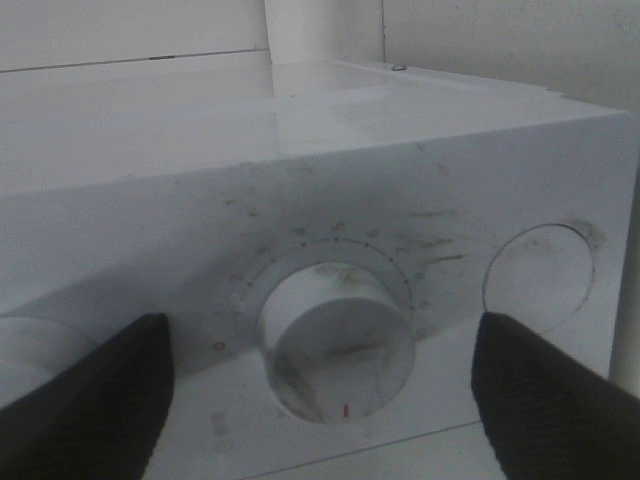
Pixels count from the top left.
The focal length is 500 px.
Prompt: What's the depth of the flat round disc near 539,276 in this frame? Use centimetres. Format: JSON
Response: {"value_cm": 14.4}

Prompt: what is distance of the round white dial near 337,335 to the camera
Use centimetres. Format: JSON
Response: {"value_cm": 11.6}

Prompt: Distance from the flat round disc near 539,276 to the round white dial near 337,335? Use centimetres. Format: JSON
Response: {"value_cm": 6.6}

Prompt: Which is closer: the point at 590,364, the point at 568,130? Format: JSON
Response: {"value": "point at 568,130"}

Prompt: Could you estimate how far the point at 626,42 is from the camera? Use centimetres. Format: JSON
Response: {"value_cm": 15.9}

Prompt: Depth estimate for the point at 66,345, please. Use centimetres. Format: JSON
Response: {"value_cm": 11.2}

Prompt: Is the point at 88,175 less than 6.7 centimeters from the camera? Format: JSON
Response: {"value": false}

